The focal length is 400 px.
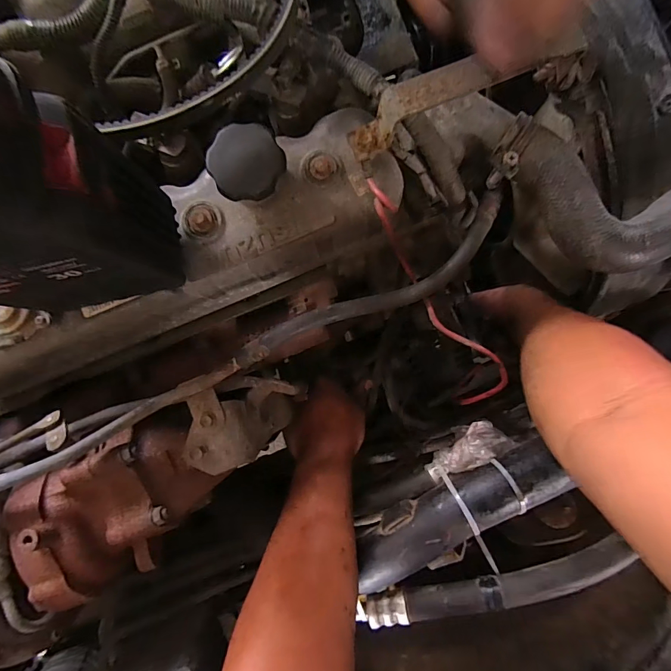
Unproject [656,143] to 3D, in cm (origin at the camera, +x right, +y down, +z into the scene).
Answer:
(27.8, -16.6, 34.5)

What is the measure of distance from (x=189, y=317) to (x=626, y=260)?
37.3 cm

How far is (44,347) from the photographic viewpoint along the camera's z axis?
31.3 cm

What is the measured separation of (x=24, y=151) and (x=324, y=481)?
0.335 metres

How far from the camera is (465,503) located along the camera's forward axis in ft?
1.132

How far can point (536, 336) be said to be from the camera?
1.236 feet

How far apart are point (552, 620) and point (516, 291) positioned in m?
0.434

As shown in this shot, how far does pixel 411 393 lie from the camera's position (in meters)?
0.552

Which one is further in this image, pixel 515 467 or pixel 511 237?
pixel 511 237

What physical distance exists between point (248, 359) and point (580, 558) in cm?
34.6

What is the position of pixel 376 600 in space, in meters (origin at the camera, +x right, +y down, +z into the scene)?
(0.038, 0.246, 0.371)

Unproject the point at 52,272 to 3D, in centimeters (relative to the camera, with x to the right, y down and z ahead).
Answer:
(-15.1, -3.3, 21.3)

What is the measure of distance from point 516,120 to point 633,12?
0.157m

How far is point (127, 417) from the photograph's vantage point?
312mm

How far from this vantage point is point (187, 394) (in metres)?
0.328

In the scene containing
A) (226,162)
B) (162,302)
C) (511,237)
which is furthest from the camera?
(511,237)

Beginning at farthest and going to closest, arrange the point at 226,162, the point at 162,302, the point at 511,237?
the point at 511,237 > the point at 162,302 > the point at 226,162

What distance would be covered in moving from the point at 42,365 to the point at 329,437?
271 mm

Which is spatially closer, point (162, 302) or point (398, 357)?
point (162, 302)

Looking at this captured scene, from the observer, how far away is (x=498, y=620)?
0.553 metres

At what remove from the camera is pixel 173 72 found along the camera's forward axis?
326 mm

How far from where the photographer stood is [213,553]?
48.6 cm
